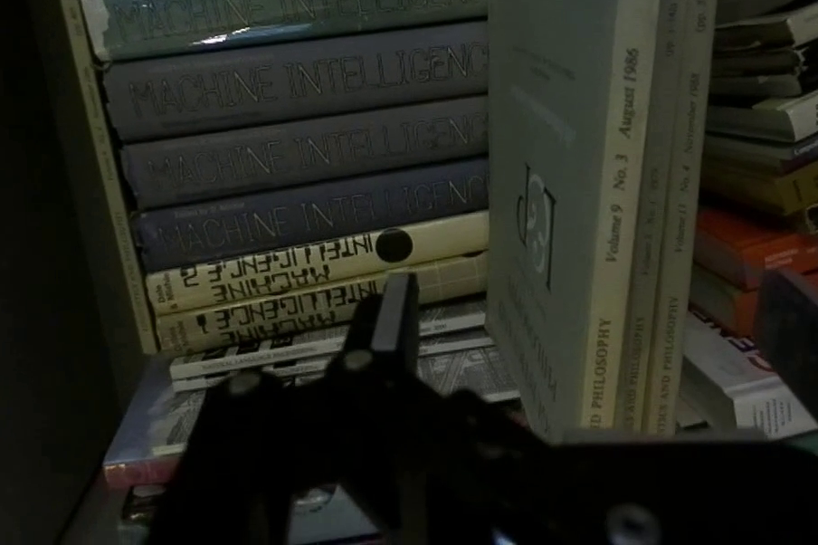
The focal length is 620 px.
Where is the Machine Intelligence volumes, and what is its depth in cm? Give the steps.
Position in the image: (300, 143)
Opposite edges: (303, 121), (312, 182)
Size in pixels = sqrt((312 - 303)^2 + (182 - 121)^2) = 62 px
Physical size ≈ 3.7 cm
Distance from the camera = focal length * physical size / size in pixels = 620 * 3.7 / 62 = 37.0 cm
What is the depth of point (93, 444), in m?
0.515
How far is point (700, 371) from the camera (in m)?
0.440
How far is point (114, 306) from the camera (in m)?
0.540
